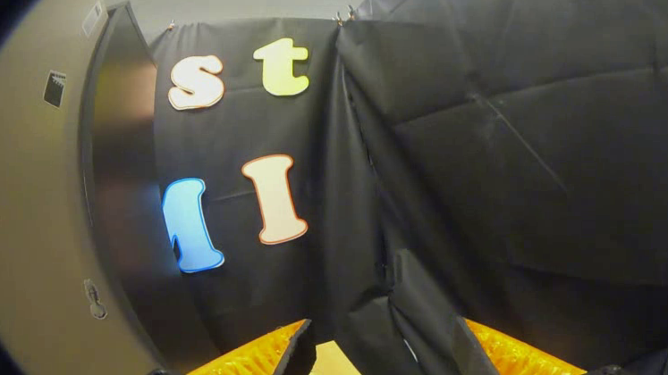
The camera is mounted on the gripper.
Prompt: Is the point at 356,277 less than 50 cm from the camera? Reply YES or NO.
Response: NO

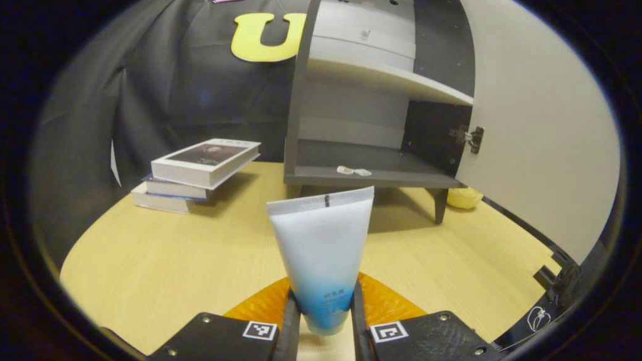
Prompt: Is the point at 386,183 less than 12 cm from the camera? Reply YES or NO.
Response: NO

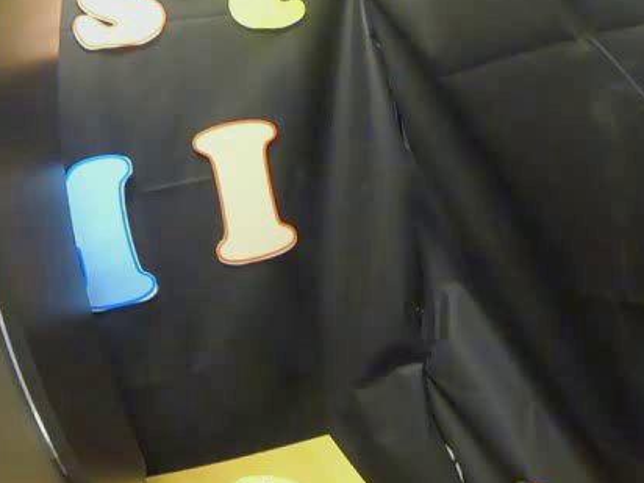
Prompt: Is the point at 239,449 less than 150 cm from the camera? Reply YES or NO.
Response: YES

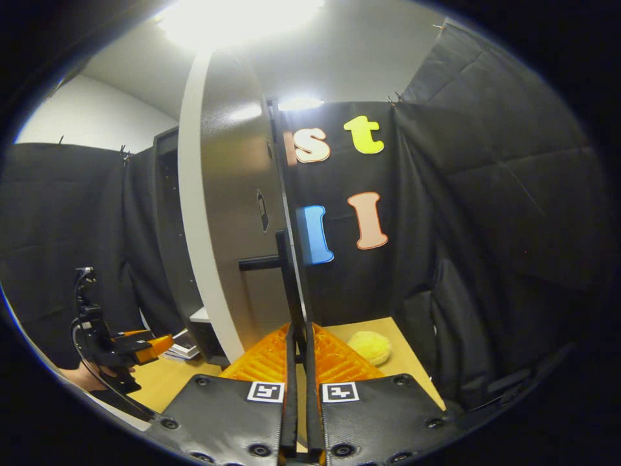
Prompt: Is the point at 432,271 less than 60 cm from the camera? Reply YES or NO.
Response: NO

